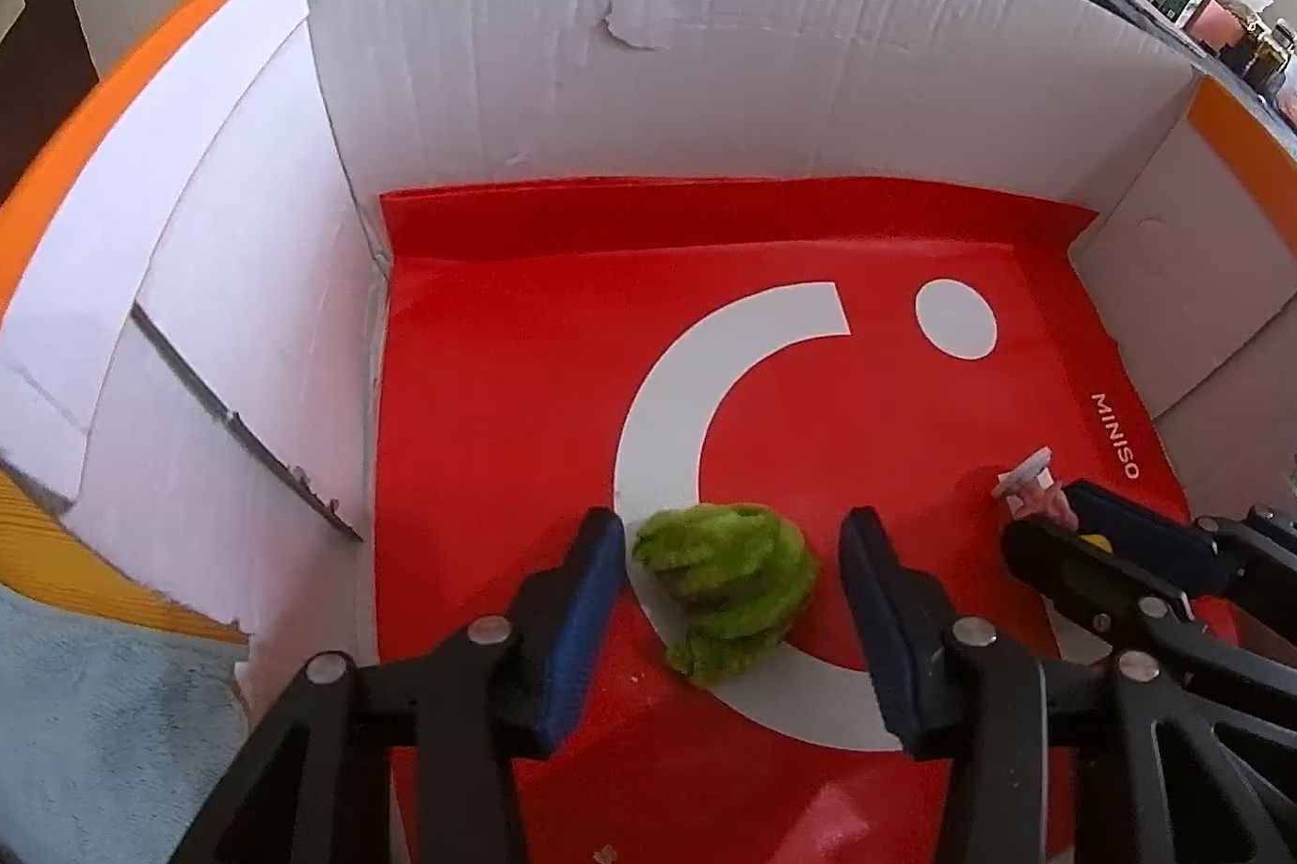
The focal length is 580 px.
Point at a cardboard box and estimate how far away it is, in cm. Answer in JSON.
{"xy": [324, 106], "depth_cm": 10.2}
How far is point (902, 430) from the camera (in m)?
0.160
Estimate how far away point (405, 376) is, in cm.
13.7
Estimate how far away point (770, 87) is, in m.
0.139
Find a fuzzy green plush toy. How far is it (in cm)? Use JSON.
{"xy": [742, 569], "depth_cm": 10.5}
